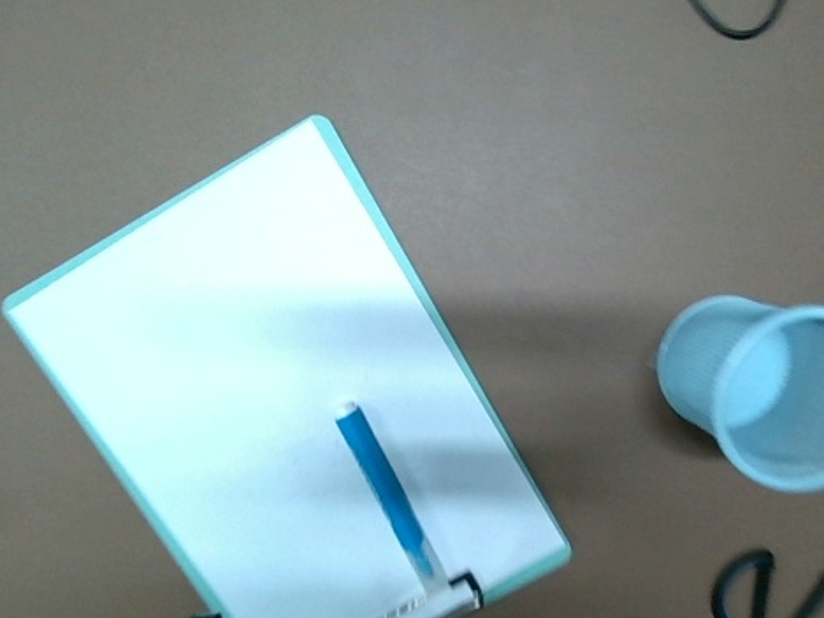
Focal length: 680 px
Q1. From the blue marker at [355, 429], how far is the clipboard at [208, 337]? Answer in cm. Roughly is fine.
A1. 10 centimetres

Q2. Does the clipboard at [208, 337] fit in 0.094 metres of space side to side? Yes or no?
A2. No

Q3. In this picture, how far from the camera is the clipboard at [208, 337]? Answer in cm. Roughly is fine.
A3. 40 centimetres

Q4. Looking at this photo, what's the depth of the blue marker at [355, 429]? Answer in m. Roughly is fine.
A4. 0.40 metres

